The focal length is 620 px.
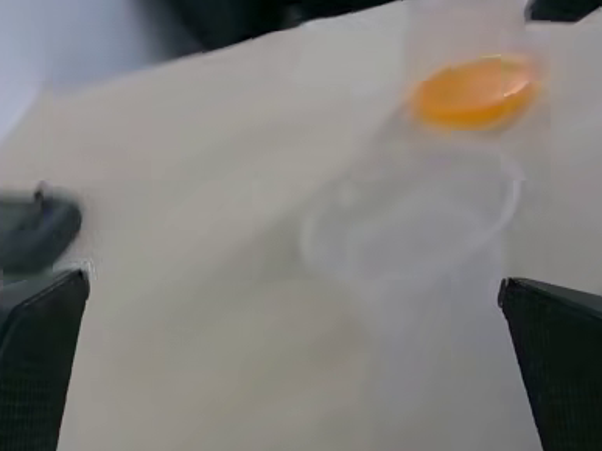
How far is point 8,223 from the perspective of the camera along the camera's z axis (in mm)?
532

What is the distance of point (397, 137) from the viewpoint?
49.8 cm

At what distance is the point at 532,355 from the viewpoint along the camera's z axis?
0.095 metres

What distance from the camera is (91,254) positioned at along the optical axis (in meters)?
0.513

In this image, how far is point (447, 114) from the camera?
1.590 ft

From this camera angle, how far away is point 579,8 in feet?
0.900

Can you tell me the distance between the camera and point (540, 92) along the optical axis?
48.3cm

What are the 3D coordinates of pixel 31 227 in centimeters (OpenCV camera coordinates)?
(-22.9, 0.2, 50.4)

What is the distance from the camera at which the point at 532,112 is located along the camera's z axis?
18.33 inches

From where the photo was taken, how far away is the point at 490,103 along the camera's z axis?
1.560 feet

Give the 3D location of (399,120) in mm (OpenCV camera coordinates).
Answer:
(79, -86, 517)
